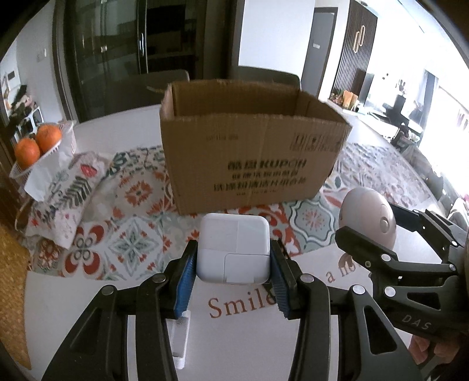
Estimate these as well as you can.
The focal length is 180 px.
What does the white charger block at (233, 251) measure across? 4 centimeters
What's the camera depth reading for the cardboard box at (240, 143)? 17 centimeters
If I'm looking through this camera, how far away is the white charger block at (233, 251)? 10 centimeters
